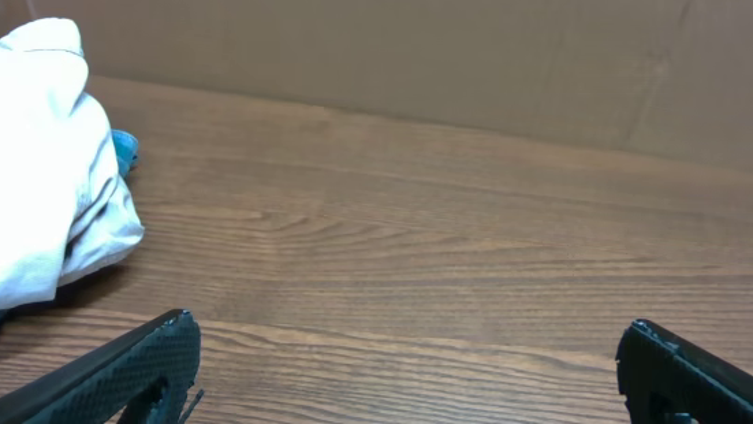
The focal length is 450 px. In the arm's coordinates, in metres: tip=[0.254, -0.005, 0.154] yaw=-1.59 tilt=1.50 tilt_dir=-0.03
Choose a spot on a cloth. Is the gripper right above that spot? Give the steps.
Cloth: pixel (58, 224)
Where the gripper would land: below the picture
Offset right in the picture: about -0.179 m
Offset up in the picture: about 0.129 m
Picture right, in the arm's axes = (cos(yaw), sin(yaw)) = (cos(-1.59), sin(-1.59)) = (-0.019, -1.000)
Picture up, in the arm's axes = (-sin(yaw), cos(yaw)) = (1.000, -0.019)
Move = offset right * picture right + offset up * picture up = -0.179 * (-0.019, -1.000) + 0.129 * (1.000, -0.019) = (0.132, 0.177) m
Target = tip + move = (0.254, -0.005) + (0.132, 0.177) = (0.386, 0.172) m
Distance to move = sqrt(0.132^2 + 0.177^2) = 0.221 m
Lined up (within 0.02 m)? 0.221 >= 0.02, so no
